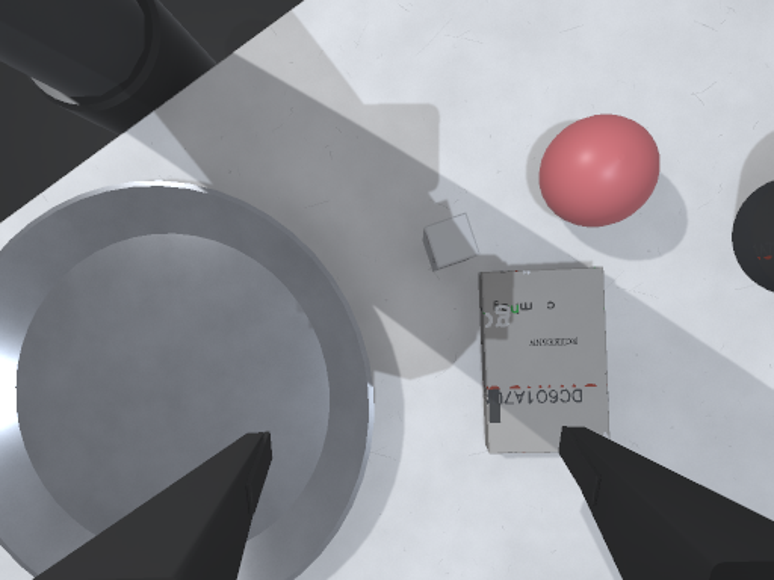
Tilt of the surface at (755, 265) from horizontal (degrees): 89
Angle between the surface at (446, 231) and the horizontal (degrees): 0
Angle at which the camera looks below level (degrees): 86
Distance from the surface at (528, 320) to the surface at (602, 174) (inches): 3.3
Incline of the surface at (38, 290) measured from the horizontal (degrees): 31
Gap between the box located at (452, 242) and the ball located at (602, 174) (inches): 1.9
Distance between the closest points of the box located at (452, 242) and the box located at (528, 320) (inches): 0.4
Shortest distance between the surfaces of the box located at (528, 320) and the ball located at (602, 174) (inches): 0.9
